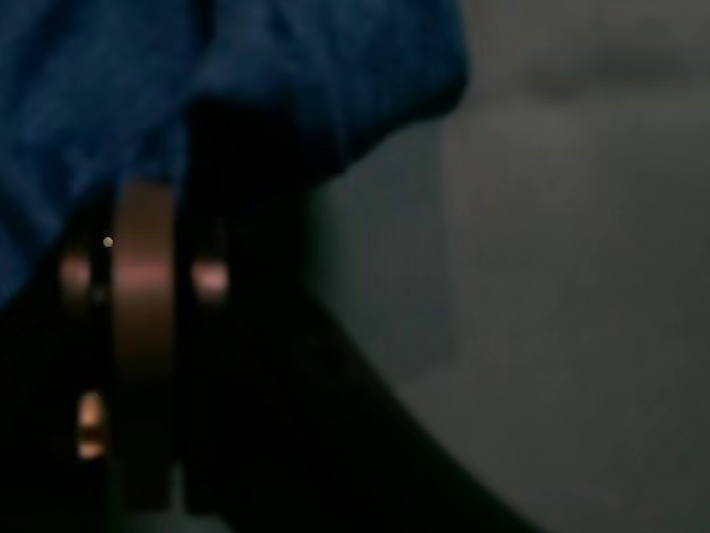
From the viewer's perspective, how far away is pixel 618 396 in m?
0.151

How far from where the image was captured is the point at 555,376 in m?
0.152

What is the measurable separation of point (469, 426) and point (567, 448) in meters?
0.017

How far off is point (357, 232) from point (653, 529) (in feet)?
0.239

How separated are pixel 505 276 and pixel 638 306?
0.022 meters

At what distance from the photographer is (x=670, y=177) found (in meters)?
0.152

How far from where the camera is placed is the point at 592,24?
154mm

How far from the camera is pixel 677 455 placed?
15.0cm

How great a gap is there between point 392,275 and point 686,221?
0.166ft

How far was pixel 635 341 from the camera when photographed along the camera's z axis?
0.498 feet

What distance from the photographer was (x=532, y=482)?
0.495 ft

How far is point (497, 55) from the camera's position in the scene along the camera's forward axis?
155 millimetres

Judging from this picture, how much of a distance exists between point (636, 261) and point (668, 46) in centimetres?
3.9

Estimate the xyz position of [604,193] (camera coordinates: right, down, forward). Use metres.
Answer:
(0.043, -0.013, 0.153)

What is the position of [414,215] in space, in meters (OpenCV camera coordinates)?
(0.010, -0.010, 0.155)

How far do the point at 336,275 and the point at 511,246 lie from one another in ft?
0.106

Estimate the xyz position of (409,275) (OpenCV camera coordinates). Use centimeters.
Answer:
(0.9, 0.2, 15.4)

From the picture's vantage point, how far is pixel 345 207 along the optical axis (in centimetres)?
15.5
